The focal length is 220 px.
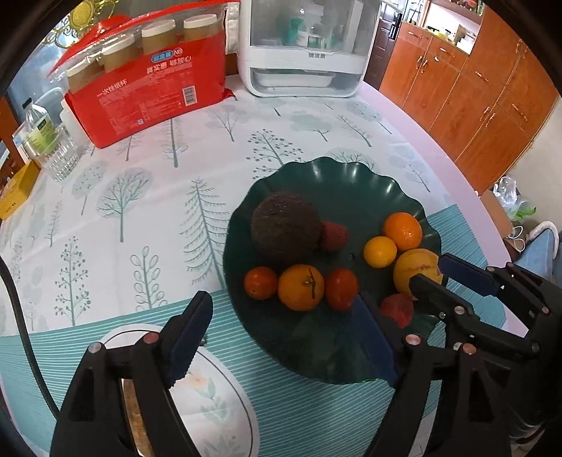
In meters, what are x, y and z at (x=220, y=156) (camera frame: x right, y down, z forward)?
(-0.082, -0.111, 0.275)

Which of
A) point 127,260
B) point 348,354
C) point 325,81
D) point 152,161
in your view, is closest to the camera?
point 348,354

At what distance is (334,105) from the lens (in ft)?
1.204

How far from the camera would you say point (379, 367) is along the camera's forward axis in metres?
0.072

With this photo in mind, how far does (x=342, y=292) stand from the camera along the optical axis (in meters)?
0.171

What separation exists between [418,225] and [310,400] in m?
0.203

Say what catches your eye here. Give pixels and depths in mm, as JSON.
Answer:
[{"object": "small tomato", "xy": [261, 283], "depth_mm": 171}, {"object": "dark rough fruit", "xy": [286, 226], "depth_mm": 168}, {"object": "white plate", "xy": [224, 404], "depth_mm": 147}, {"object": "stemmed orange", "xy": [300, 288], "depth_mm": 165}, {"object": "green plate", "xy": [351, 183], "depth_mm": 248}]

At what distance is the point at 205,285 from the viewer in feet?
0.646

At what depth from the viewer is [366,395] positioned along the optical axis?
0.156 m

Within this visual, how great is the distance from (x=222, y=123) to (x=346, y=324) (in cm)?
33.6

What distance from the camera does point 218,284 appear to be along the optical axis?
0.199 m

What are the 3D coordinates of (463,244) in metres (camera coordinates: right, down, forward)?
(0.281, 0.009, 0.242)

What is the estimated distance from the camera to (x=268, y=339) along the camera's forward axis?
6.28 inches

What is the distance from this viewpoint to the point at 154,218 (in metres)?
0.225

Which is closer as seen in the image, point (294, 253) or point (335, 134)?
point (294, 253)

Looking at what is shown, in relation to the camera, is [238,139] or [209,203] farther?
[238,139]

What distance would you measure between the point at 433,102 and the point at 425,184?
1638mm

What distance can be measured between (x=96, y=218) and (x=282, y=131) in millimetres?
307
